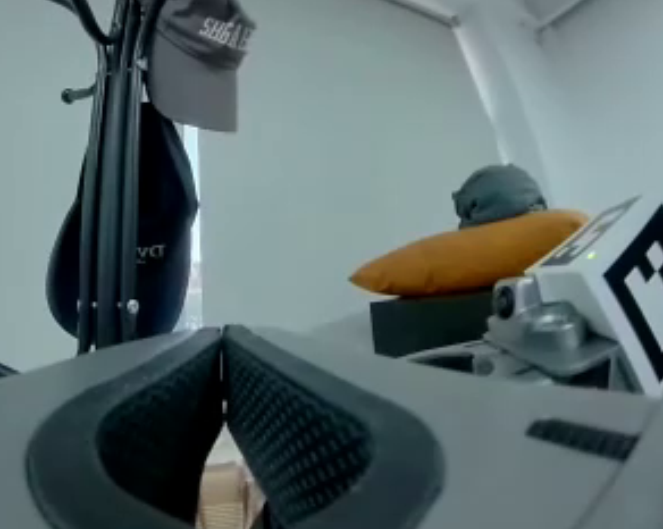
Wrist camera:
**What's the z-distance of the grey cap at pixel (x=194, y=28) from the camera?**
about 27.7 cm

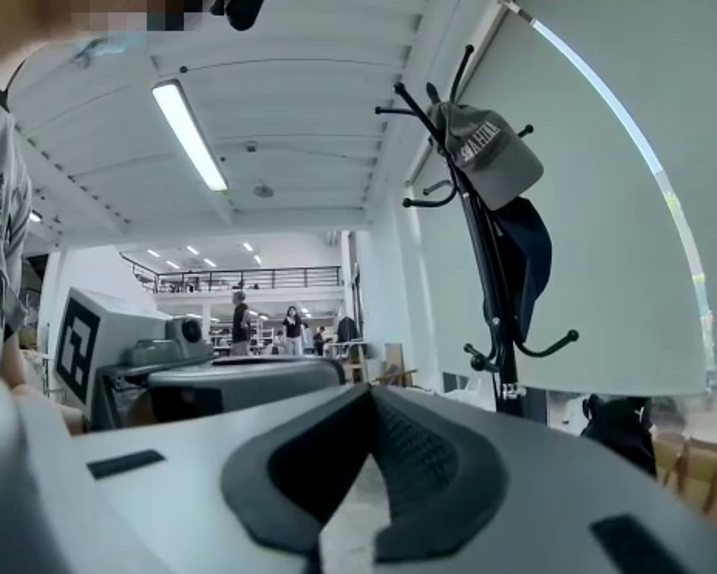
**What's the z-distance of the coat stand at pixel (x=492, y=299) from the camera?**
about 36.3 cm

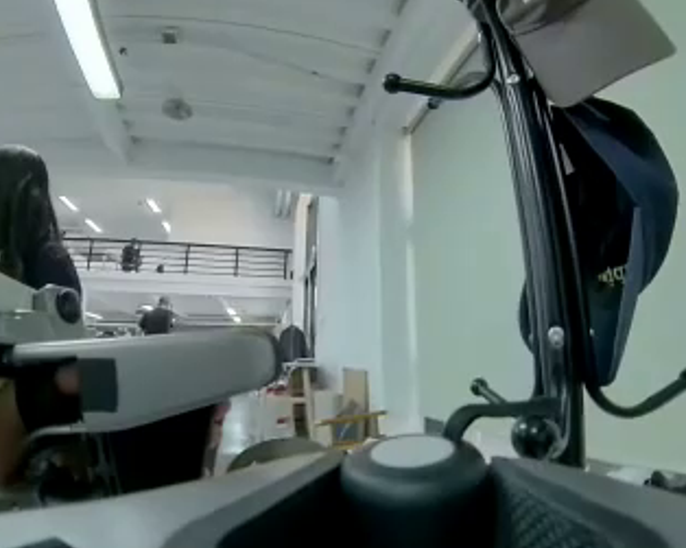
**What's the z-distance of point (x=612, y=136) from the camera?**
about 20.2 cm

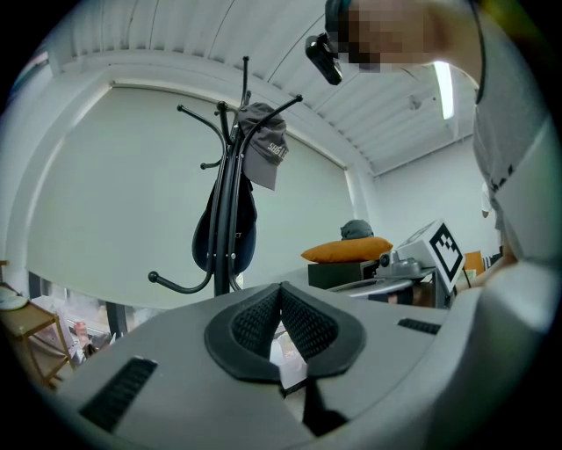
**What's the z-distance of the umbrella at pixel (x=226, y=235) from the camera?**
about 25.3 cm

